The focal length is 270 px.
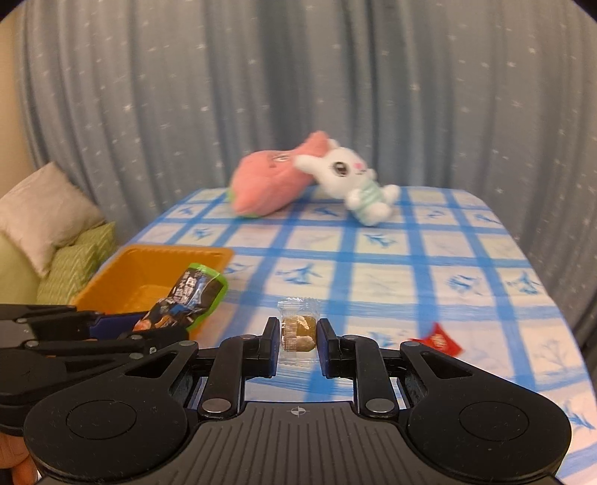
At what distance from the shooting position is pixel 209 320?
35.8 centimetres

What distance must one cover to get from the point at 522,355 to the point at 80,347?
1.322ft

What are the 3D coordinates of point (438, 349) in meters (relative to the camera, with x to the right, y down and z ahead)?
(0.145, 0.094, 0.250)

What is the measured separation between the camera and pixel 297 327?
134 mm

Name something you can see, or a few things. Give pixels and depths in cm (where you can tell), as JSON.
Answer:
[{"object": "red sachet", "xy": [438, 341]}, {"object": "small clear-wrapped snack", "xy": [299, 330]}, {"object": "blue checked tablecloth", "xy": [410, 269], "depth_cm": 39.8}]

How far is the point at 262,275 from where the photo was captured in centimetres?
42.4

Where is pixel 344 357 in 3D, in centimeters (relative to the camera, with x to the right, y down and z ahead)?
(1.6, 3.5, 9.3)

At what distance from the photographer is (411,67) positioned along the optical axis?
49.3 cm

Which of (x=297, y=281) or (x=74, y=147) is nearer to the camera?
(x=297, y=281)

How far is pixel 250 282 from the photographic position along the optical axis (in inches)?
16.26

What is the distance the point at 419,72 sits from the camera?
1.638 ft

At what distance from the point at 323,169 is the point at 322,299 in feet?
0.758

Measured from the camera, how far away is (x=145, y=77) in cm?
66.4

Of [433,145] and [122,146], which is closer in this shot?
[433,145]

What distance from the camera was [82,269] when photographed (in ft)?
2.399

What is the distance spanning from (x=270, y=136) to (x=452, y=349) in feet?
2.351

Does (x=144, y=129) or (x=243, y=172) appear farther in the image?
(x=144, y=129)

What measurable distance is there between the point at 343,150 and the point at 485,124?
46.5 cm
